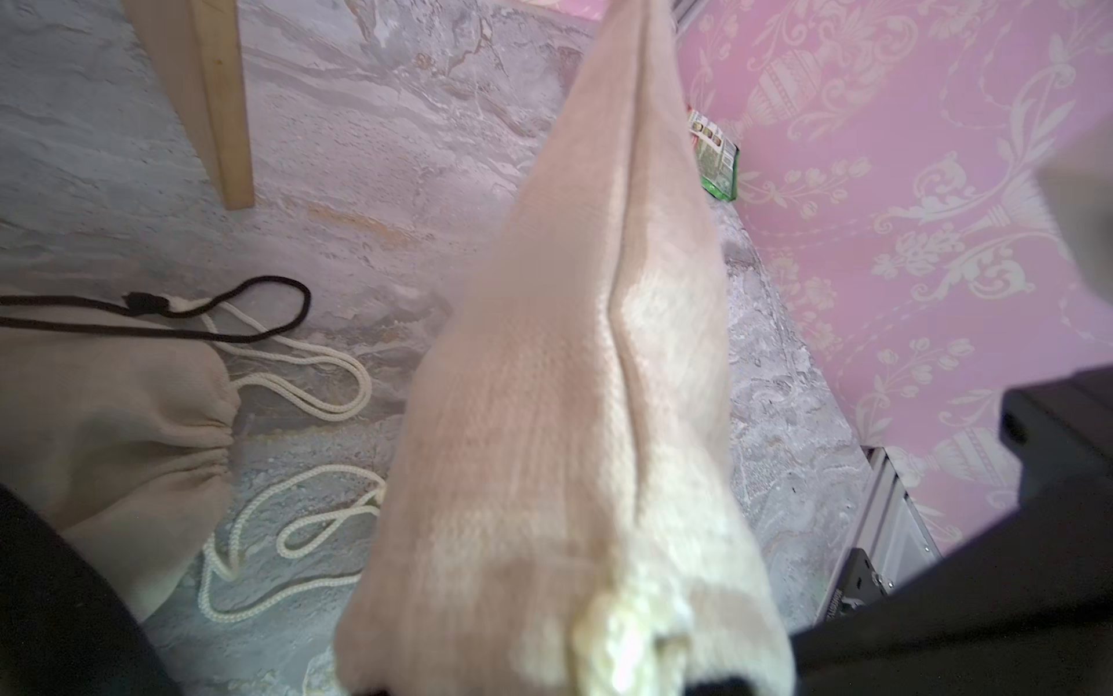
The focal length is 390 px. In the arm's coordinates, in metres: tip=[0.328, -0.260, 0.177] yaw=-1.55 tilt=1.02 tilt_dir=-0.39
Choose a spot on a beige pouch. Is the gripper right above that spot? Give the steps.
Beige pouch: pixel (117, 412)
Going straight down, the gripper lands at: (394, 548)
Offset right in the image ~ -0.114 m
Offset up in the image ~ 0.042 m
Image right, in the arm's axes = (cos(yaw), sin(yaw)) = (cos(-1.55), sin(-1.55)) = (0.021, -1.000)
Image up, in the arm's axes = (-sin(yaw), cos(yaw)) = (1.000, 0.021)
Move = offset right * image right + offset up * image up = -0.114 * (0.021, -1.000) + 0.042 * (1.000, 0.021) = (0.040, 0.115) m
Goal = tip + move = (0.328, -0.260) + (0.040, 0.115) = (0.368, -0.145) m
Distance to move = sqrt(0.040**2 + 0.115**2) = 0.122 m
Lined up (within 0.02 m)? 0.122 >= 0.02, so no
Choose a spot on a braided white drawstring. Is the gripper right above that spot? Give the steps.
Braided white drawstring: pixel (330, 412)
Going straight down, the gripper lands at: (394, 548)
Offset right in the image ~ -0.047 m
Offset up in the image ~ 0.066 m
Image right, in the arm's axes = (cos(yaw), sin(yaw)) = (cos(-1.55), sin(-1.55)) = (0.021, -1.000)
Image up, in the arm's axes = (-sin(yaw), cos(yaw)) = (1.000, 0.021)
Move = offset right * image right + offset up * image up = -0.047 * (0.021, -1.000) + 0.066 * (1.000, 0.021) = (0.065, 0.048) m
Goal = tip + move = (0.328, -0.260) + (0.065, 0.048) = (0.393, -0.212) m
Distance to move = sqrt(0.065**2 + 0.048**2) = 0.081 m
Lined up (within 0.02 m)? 0.081 >= 0.02, so no
